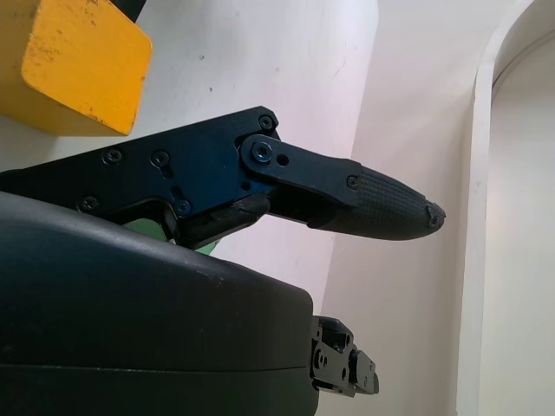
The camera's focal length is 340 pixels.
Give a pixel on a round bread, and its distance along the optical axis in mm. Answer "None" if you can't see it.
None
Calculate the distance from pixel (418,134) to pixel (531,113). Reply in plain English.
Roughly 283mm in a straight line.
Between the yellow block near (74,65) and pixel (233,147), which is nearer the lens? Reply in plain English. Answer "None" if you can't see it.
Pixel (233,147) is in front.
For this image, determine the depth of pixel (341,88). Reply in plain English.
Approximately 647mm.
